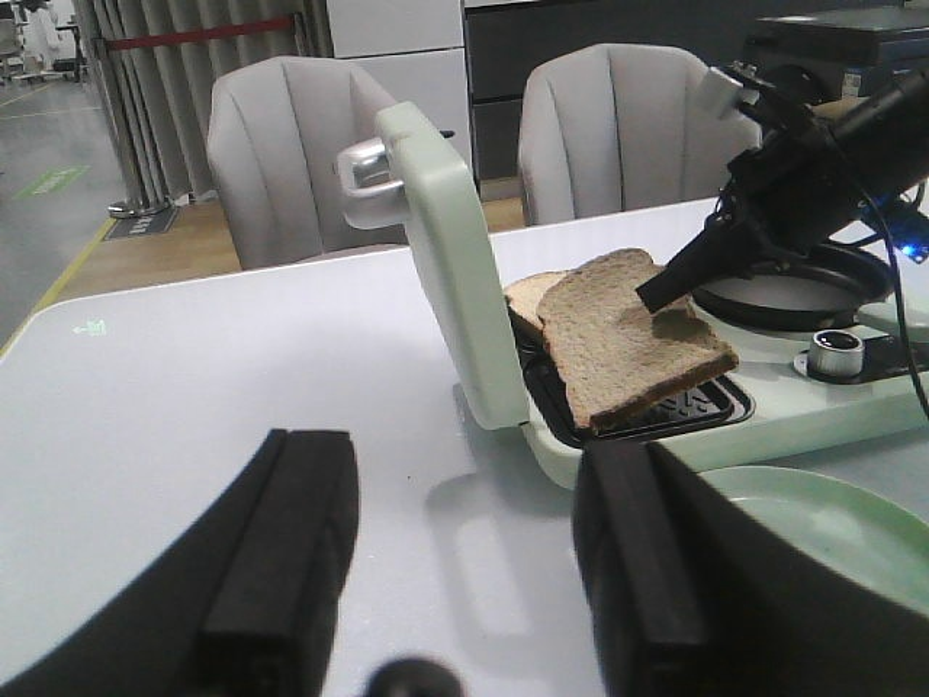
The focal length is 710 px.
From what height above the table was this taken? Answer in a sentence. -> It's 33.4 centimeters up.
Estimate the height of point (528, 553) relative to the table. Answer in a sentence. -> Its height is 0.0 centimeters.
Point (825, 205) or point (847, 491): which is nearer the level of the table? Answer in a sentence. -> It's point (847, 491).
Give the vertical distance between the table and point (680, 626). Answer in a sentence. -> It's 26.5 centimeters up.
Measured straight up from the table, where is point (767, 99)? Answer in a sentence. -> Its height is 24.8 centimeters.
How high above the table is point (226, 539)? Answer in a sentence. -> Its height is 27.4 centimeters.
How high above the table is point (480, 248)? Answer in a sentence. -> Its height is 20.2 centimeters.
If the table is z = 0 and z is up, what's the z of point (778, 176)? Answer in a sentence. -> Its height is 20.6 centimeters.
